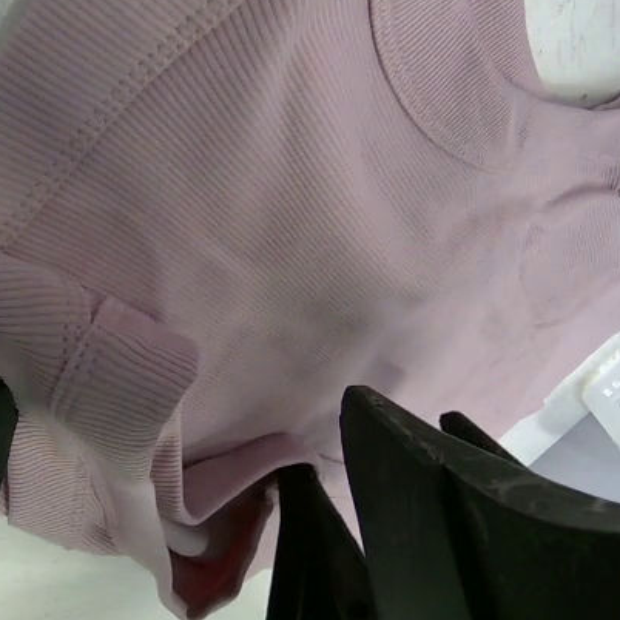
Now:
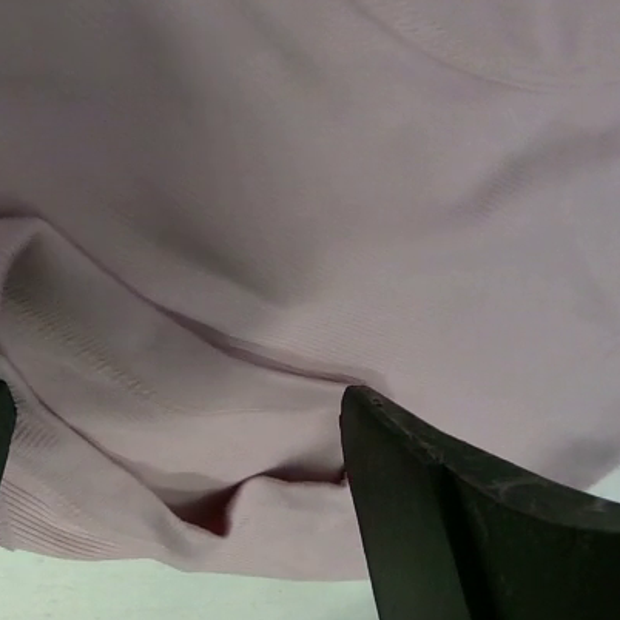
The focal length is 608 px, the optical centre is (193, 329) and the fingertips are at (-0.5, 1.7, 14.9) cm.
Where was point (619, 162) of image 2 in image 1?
[528, 219]
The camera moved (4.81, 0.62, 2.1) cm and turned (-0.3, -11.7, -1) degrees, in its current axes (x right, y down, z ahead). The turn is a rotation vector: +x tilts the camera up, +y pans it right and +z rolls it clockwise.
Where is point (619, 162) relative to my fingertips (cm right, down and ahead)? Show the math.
In image 1: (528, 219)
Lens distortion: small
Without the rotation = (528, 219) rotated by (0.3, 11.7, 1) degrees = (716, 207)
Disparity in x = 716 - 619 = 97 px
Pixels from centre = 716 - 193 = 523 px
Depth = (focal length × move right - pixels from centre × move ahead) / disparity = (608 × 4.81 - 523 × 2.1) / 97 = (2924.48 - 1098.3) / 97 = 1826.18 / 97 = 18.8 cm
Right of the camera ≈ 13.4 cm
Down from the camera ≈ -5.3 cm
Offset = (right, down, depth) - fingertips = (13.4, -5.3, 18.8) - (-0.5, 1.7, 14.9) = (13.9, -7.0, 3.9) cm
Between the fingers? no
